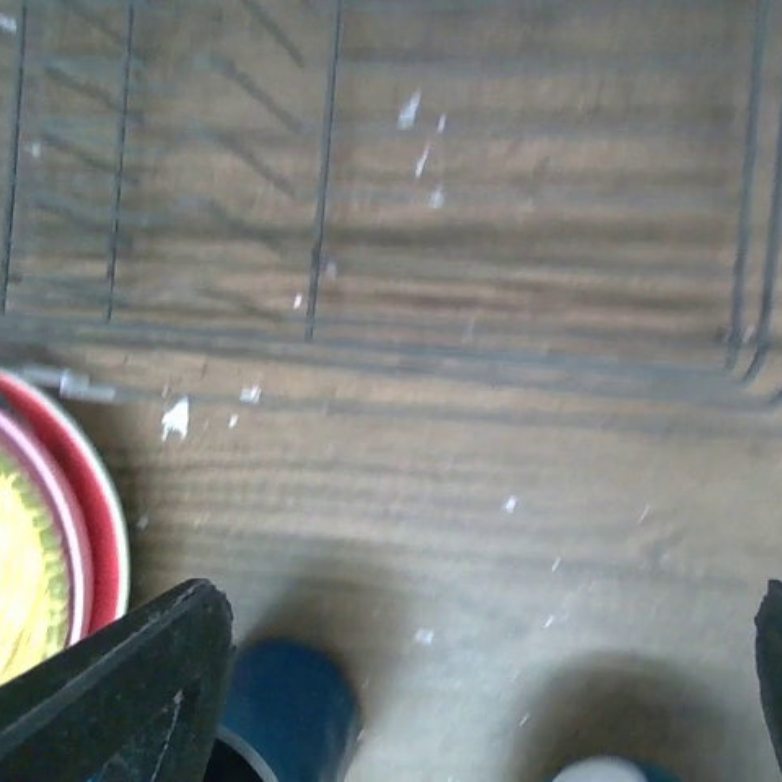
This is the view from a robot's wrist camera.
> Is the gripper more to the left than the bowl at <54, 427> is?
No
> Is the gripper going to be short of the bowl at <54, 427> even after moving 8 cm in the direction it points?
Yes
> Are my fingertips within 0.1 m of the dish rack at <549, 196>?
No
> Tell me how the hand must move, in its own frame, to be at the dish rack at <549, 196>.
Right by 2.6 cm, up by 2.8 cm and forward by 24.0 cm
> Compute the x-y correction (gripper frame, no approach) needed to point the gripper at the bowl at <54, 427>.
Left by 21.3 cm and down by 7.4 cm
